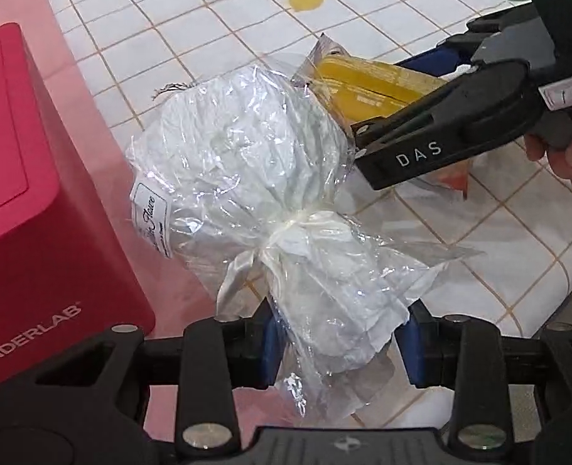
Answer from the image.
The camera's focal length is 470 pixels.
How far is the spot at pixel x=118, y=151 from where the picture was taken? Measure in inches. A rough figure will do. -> 11 inches
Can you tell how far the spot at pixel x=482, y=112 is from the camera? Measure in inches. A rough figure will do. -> 7 inches
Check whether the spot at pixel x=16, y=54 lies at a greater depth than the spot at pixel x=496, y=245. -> no
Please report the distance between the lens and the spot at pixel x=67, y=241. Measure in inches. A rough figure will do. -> 6 inches
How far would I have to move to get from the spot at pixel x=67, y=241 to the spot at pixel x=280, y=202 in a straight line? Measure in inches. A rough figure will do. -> 3 inches
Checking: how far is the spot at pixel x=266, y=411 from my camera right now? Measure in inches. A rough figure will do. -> 8 inches
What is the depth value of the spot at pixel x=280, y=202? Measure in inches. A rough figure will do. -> 5 inches
